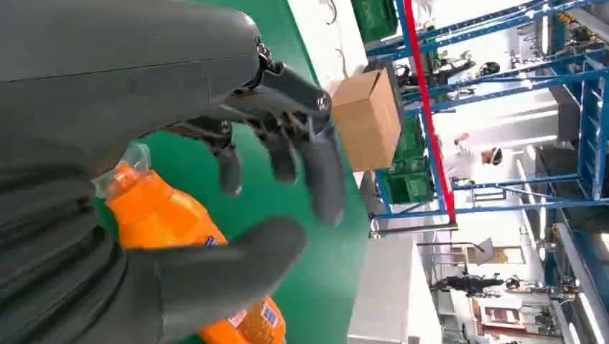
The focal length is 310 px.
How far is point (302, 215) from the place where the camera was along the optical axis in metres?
0.64

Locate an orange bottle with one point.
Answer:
(165,223)

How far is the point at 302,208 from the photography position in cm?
64.0

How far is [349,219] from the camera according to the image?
868 millimetres
